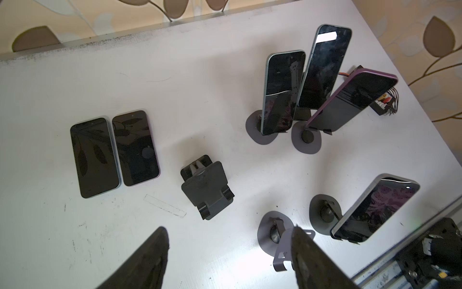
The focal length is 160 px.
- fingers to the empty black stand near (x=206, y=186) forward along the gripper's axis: 0.14 m.
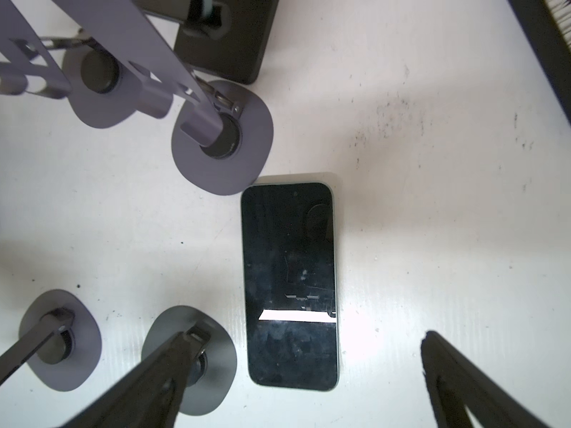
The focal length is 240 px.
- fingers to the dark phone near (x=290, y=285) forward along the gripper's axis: 0.08 m.
